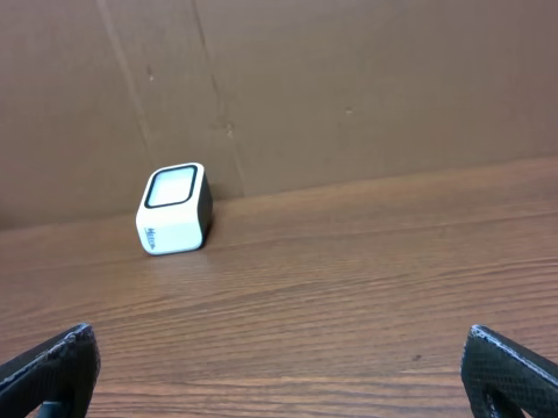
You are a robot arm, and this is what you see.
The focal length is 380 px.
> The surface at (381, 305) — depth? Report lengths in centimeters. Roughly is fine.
36 centimeters.
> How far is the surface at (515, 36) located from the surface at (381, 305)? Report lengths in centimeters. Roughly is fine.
43 centimeters.
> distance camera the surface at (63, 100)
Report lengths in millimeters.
634 millimeters.
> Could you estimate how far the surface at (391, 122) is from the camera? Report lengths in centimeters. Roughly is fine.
58 centimeters.
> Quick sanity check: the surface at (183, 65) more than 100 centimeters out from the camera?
No.
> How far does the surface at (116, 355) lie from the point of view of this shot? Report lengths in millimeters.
370 millimeters.
